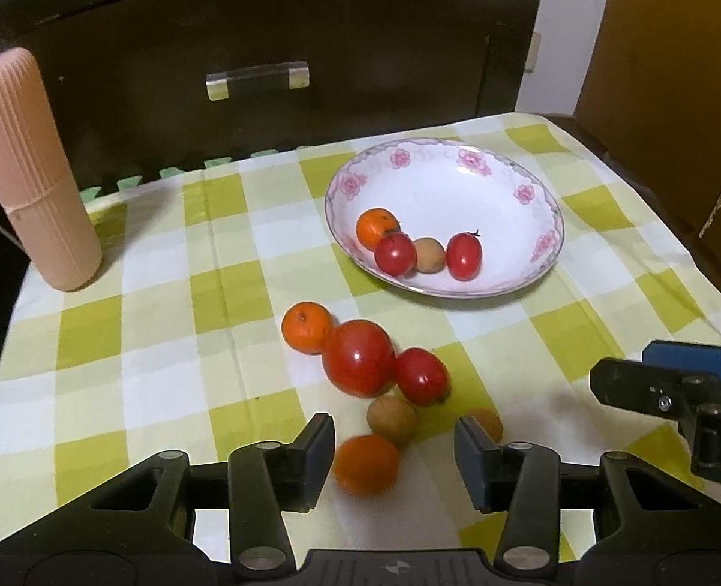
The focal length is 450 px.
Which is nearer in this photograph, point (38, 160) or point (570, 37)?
point (38, 160)

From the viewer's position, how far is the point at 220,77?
1.131 feet

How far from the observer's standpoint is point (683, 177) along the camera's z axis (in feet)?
2.15

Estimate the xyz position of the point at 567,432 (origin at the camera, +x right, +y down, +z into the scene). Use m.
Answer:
(0.127, 0.085, 0.245)

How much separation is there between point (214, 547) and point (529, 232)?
1.016 ft

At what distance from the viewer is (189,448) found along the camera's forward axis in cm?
23.4

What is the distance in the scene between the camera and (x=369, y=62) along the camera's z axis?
1.246ft

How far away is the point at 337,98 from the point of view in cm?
40.1

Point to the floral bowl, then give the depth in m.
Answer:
(542, 198), 0.339 m

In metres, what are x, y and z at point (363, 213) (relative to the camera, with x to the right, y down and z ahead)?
(0.002, -0.058, 0.321)

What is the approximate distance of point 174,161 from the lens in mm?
399

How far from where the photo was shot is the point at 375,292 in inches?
12.43

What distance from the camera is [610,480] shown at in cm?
7.5

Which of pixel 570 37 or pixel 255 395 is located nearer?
pixel 255 395

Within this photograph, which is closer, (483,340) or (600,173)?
(483,340)

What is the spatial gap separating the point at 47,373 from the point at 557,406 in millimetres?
347

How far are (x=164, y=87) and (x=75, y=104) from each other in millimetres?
88

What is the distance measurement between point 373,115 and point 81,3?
302 millimetres
